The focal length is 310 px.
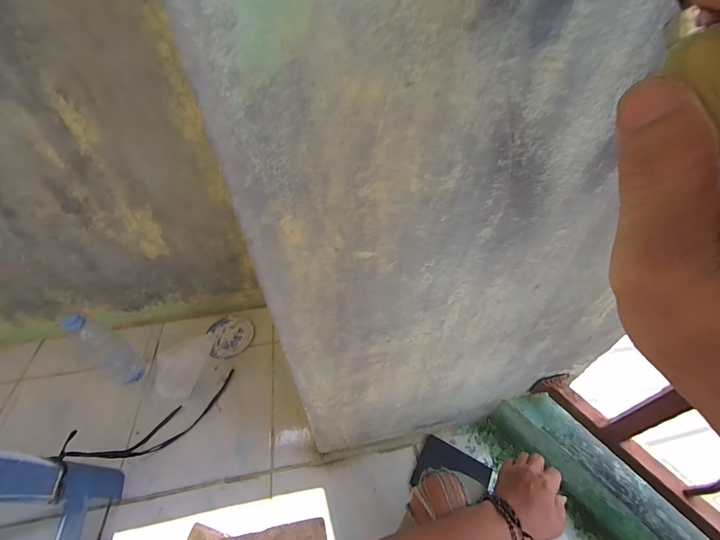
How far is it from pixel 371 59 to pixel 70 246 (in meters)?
0.825

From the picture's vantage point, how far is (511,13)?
0.160m

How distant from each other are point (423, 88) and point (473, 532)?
0.482m

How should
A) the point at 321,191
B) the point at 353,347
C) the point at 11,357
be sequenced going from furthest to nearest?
the point at 11,357
the point at 353,347
the point at 321,191

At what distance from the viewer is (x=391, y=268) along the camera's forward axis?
0.278 metres

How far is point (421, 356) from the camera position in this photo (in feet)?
1.382

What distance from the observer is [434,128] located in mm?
195

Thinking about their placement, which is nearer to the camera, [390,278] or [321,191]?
[321,191]

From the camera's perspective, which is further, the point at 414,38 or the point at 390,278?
the point at 390,278

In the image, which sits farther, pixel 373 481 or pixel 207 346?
pixel 207 346

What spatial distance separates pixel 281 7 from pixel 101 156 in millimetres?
600

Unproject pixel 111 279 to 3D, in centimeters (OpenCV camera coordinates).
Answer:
(-59.6, 2.2, 74.6)

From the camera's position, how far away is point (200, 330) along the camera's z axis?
0.877 meters

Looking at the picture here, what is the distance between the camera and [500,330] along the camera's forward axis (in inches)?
16.17

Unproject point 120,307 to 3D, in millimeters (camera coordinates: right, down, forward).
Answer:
(-618, 97, 803)

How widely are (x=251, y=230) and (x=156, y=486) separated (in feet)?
2.286

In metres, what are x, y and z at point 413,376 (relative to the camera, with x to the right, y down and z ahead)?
(0.080, 0.158, 0.460)

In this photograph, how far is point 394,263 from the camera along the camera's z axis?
0.903 ft

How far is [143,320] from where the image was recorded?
2.799 ft

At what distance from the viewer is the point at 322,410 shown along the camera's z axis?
481 millimetres

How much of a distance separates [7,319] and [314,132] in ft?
3.495

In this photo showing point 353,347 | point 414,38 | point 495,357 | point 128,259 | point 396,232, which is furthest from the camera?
point 128,259

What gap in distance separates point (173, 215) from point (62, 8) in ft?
1.119
